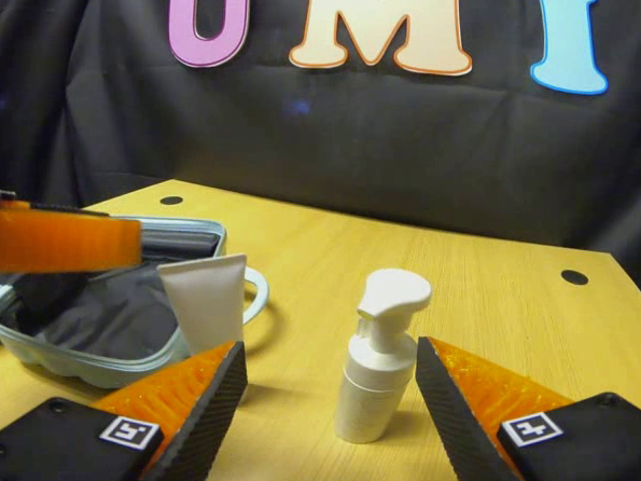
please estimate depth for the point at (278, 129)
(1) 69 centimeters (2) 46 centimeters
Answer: 1
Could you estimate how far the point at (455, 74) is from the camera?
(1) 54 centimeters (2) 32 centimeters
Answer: 1
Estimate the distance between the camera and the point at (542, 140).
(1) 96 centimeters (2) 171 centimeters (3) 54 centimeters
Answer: 3
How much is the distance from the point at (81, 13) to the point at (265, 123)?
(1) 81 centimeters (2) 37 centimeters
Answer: 1
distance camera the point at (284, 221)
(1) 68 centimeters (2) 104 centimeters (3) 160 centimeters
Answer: 1
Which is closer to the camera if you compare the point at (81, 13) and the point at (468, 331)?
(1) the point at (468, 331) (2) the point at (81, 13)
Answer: 1
